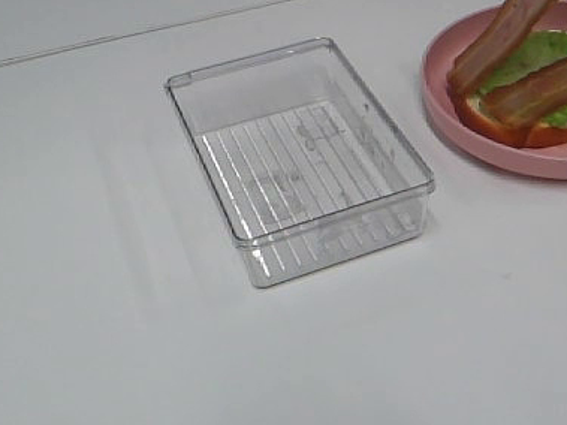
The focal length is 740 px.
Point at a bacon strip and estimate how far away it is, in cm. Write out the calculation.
Position in the image: (483, 59)
Endpoints: (495, 16), (523, 39)
Size in pixels = √((523 − 495)² + (39 − 16)²) = 36 px
Physical size ≈ 2.7 cm
Depth = focal length × physical size / size in pixels = 740 × 2.7 / 36 = 55.5 cm
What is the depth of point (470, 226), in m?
0.506
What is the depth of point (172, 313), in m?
0.463
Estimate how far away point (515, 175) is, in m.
0.538
